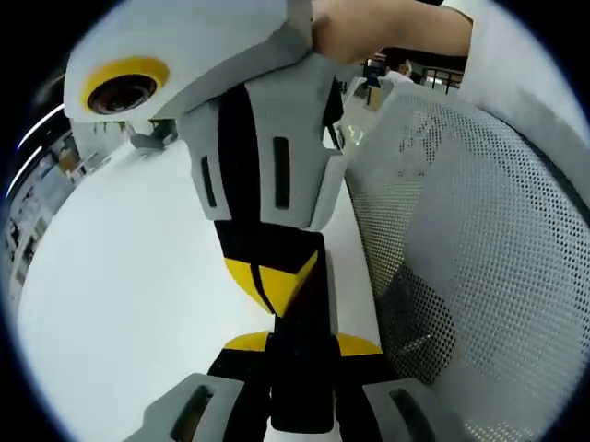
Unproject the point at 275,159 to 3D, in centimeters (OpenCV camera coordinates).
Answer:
(-1.1, -2.8, 6.7)

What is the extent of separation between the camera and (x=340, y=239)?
195 millimetres

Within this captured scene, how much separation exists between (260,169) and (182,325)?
150 millimetres

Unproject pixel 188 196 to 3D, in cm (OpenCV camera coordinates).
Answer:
(-17.1, -5.9, 24.8)

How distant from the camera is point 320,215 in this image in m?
0.075

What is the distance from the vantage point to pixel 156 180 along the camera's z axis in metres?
0.292

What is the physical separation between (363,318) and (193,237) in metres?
0.195

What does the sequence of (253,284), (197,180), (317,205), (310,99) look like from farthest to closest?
(253,284), (197,180), (317,205), (310,99)

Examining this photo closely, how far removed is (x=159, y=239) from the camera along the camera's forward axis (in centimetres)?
19.5

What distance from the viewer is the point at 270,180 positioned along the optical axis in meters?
0.072

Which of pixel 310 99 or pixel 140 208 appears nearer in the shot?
pixel 310 99

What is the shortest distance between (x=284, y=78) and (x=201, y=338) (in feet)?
0.573

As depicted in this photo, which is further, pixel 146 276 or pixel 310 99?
pixel 146 276

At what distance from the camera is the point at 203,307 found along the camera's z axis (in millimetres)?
147

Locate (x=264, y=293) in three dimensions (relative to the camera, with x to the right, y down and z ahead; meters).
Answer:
(-0.026, 0.037, 0.121)

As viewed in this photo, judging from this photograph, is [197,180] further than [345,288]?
No

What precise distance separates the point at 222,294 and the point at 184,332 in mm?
51

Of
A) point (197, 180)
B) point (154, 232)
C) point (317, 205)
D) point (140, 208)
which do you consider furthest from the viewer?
point (140, 208)

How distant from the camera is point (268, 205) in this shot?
0.262ft

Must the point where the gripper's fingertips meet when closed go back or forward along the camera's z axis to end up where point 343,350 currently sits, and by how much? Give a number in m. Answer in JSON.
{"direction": "back", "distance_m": 0.040}

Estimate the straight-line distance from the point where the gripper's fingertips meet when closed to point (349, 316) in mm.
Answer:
47

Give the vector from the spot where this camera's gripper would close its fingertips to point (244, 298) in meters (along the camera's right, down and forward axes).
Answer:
(-0.048, 0.003, 0.031)

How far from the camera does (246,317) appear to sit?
144 mm

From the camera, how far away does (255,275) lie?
11.2 centimetres

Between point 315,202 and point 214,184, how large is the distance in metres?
0.054

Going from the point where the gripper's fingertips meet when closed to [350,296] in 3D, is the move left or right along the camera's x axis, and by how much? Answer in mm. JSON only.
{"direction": "right", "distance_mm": 42}

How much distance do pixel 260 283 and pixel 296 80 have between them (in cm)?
10.7
